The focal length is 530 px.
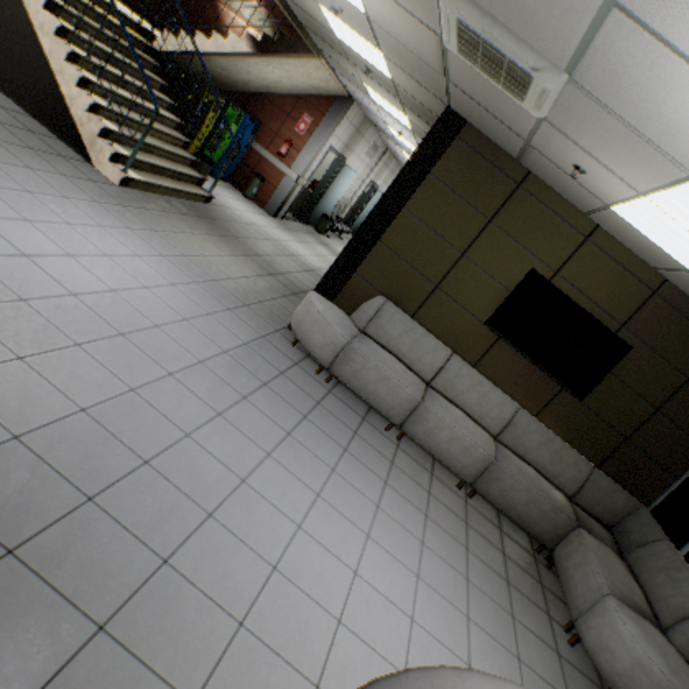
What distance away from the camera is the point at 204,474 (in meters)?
3.43

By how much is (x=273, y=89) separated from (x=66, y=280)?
934 centimetres

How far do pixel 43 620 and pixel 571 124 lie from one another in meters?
4.35

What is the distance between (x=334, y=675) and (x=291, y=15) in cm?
853

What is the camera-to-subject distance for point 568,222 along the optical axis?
6136mm

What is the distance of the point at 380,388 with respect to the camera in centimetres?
601

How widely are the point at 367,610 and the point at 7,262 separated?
142 inches

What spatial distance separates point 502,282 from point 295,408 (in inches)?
121

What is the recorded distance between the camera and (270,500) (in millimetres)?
3638

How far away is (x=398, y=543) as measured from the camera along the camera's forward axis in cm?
424

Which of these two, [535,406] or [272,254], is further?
[272,254]

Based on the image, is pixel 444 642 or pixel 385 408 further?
pixel 385 408

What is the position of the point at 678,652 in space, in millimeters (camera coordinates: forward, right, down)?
(4385, 2900, 2672)

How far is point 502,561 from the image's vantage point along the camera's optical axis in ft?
17.1

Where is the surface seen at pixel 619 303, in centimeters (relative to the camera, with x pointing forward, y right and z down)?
(615, 325, -47)

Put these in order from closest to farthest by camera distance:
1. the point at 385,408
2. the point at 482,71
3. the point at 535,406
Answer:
the point at 482,71
the point at 385,408
the point at 535,406

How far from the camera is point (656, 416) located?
6.25m

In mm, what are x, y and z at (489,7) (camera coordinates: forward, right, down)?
(3201, 869, -2002)

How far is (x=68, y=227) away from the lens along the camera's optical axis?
17.1ft

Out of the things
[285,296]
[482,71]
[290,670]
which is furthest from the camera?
[285,296]

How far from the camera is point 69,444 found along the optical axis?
2923 mm

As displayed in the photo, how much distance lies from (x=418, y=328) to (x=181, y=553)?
173 inches
